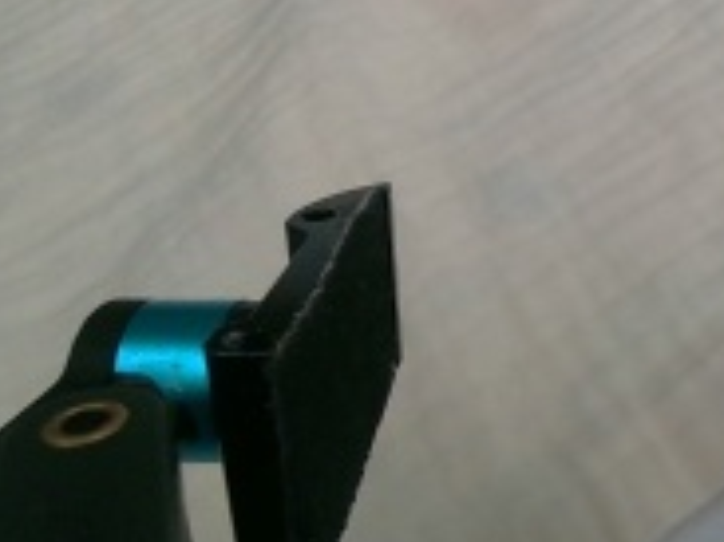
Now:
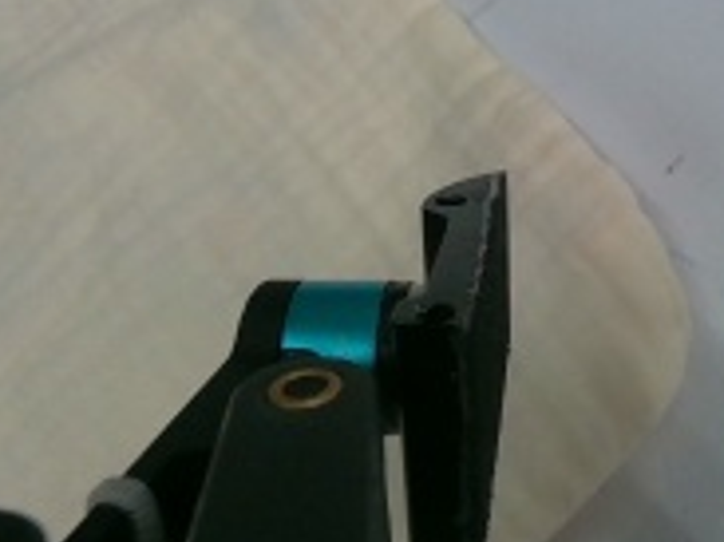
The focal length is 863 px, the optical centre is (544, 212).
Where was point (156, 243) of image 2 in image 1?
out of view
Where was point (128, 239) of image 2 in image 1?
[712, 4]
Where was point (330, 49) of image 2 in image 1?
out of view
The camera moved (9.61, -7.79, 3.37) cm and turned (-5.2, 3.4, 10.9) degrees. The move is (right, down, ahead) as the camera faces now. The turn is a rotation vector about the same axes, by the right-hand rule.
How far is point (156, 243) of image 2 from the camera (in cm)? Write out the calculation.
In image 1: out of view, so can't triangulate
Depth ≈ 16.3 cm
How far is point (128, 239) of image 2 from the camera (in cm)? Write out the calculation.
In image 1: (712, 4)
Lens distortion: small
Without the rotation = (712, 4) rotated by (5.2, -3.4, -10.9) degrees = (613, -102)
Parallax in x = 613 - 128 = 485 px
Pixels from centre = 613 - 544 = 69 px
Depth = (focal length × move right - pixels from centre × move ahead) / parallax = (863 × 9.61 - 69 × 3.37) / 485 = (8293.43 - 232.53) / 485 = 8060.9 / 485 = 16.6 cm
